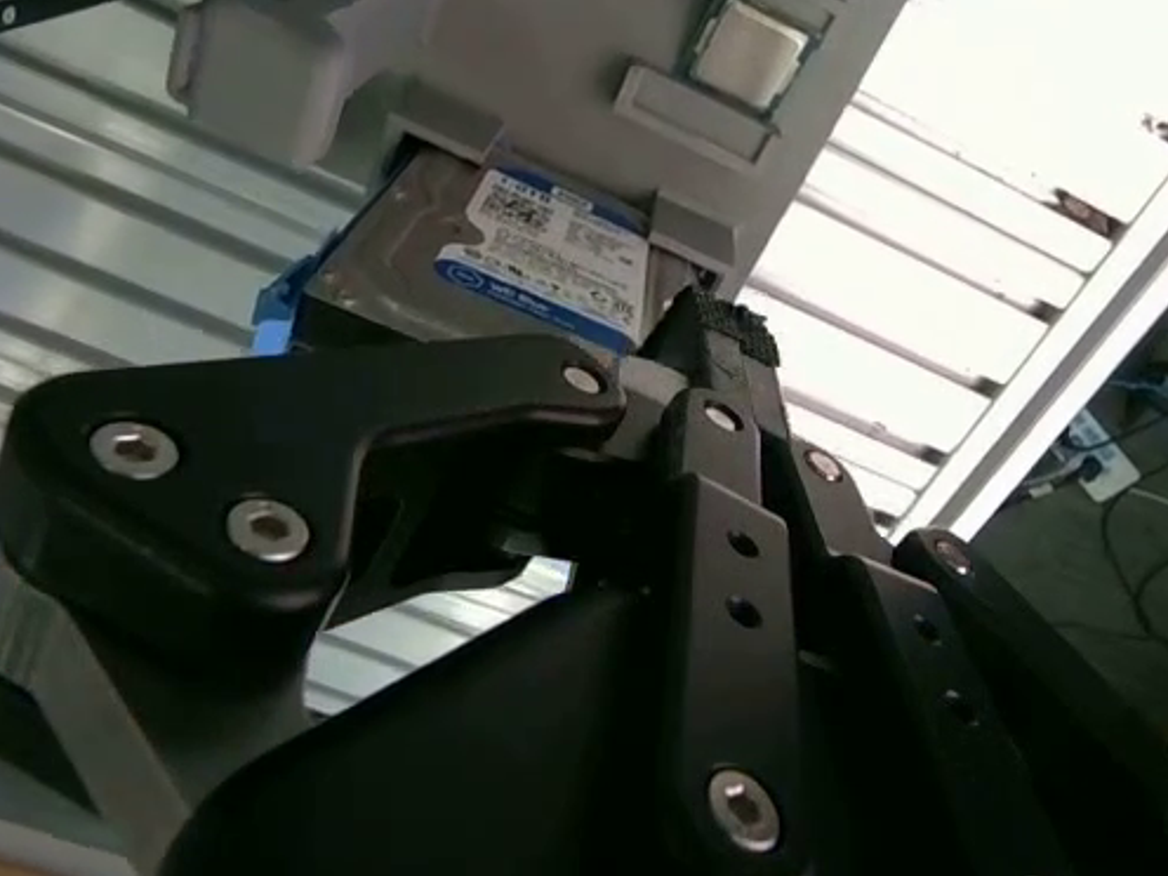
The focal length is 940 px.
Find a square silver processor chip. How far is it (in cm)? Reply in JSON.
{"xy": [745, 57], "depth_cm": 31.5}
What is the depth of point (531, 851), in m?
0.064
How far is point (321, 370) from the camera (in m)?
0.094
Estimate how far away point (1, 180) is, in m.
0.364
